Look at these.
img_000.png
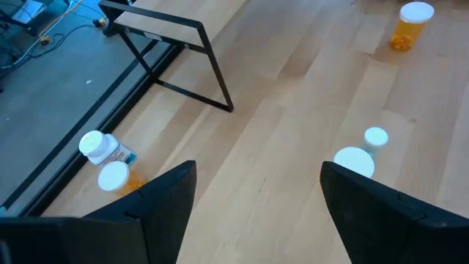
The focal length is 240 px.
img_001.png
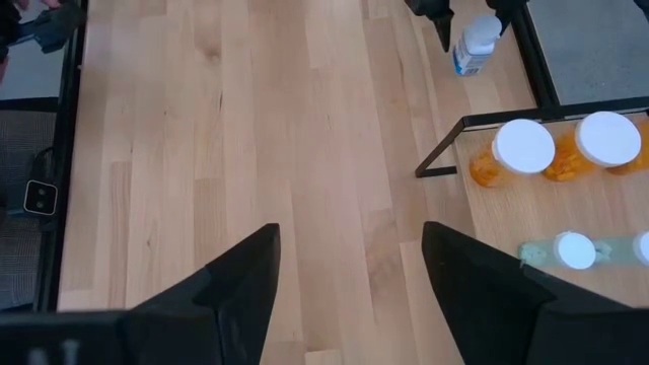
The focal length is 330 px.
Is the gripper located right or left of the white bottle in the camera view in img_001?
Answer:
Left
